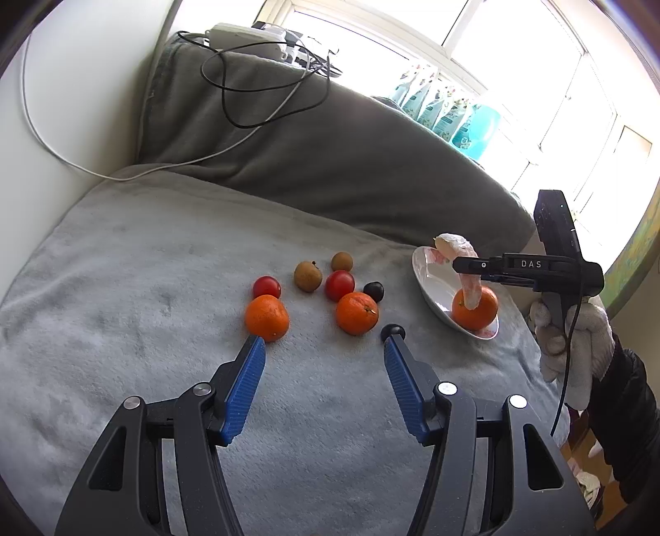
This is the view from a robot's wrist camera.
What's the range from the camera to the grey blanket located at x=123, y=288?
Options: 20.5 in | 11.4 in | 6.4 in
6.4 in
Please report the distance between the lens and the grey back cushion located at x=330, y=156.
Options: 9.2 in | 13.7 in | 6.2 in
13.7 in
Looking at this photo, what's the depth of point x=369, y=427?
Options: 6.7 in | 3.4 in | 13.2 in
6.7 in
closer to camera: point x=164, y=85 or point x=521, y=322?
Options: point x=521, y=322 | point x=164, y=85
point x=164, y=85
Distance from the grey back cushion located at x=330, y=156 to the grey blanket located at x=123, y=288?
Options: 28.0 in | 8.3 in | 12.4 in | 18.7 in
12.4 in
